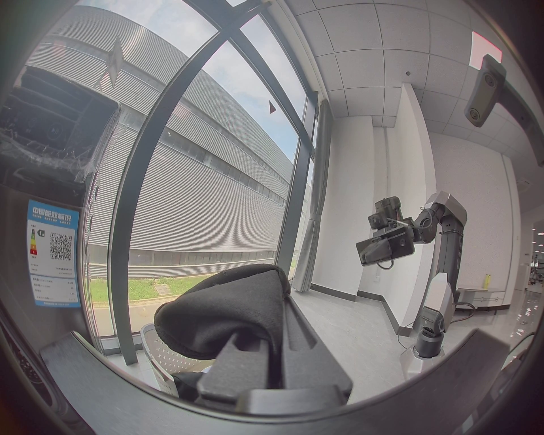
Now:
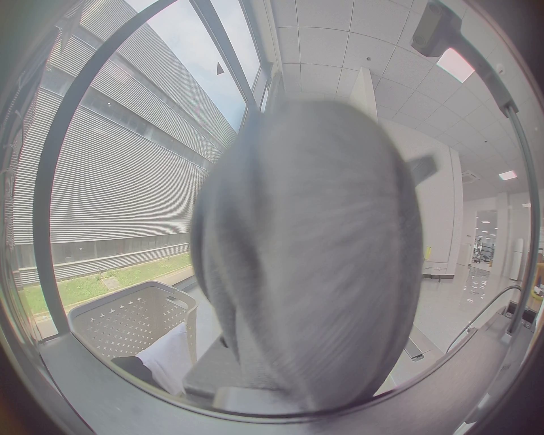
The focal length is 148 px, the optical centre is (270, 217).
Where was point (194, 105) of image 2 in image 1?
[249, 135]
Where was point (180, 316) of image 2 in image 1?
hidden
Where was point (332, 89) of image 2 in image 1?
[377, 108]
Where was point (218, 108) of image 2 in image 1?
[270, 136]
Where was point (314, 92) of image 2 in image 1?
[360, 113]
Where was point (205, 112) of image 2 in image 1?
[259, 141]
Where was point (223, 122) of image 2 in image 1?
[275, 149]
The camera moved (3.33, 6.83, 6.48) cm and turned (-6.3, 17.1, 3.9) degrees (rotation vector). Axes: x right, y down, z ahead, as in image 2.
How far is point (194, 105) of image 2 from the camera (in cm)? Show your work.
Match in image 1: (249, 135)
Lens distortion: too large to triangulate
Depth by eye ≈ 82.5 cm
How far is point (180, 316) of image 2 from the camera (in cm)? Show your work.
Match in image 1: hidden, so can't triangulate
Depth by eye ≈ 43.5 cm
